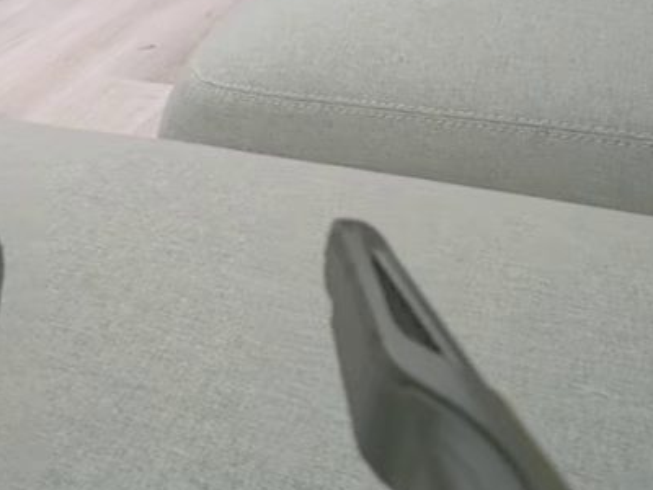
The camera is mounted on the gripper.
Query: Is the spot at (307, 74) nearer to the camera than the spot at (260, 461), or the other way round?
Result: spot at (260, 461)
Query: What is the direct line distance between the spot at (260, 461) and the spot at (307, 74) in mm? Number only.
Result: 399
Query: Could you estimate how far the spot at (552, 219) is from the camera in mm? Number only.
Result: 404
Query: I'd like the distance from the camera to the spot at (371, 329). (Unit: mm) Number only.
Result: 91
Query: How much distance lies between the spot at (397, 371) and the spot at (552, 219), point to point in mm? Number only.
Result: 333
